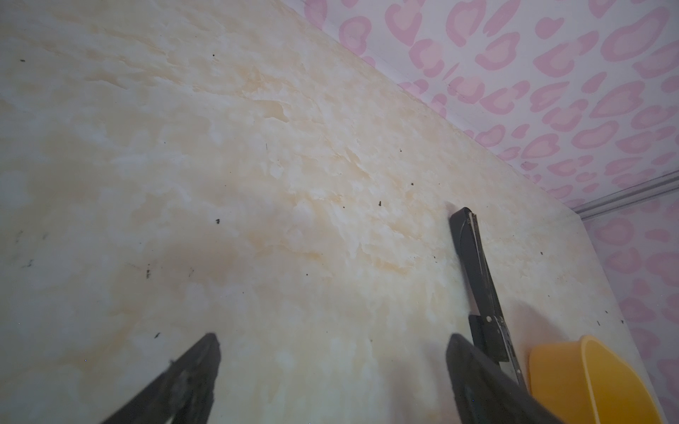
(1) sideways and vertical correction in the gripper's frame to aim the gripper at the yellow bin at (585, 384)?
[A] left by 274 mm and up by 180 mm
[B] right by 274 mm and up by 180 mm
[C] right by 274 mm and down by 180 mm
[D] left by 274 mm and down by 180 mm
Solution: [C]
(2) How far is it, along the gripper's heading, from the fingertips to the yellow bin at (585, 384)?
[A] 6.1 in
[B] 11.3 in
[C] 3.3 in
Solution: [C]
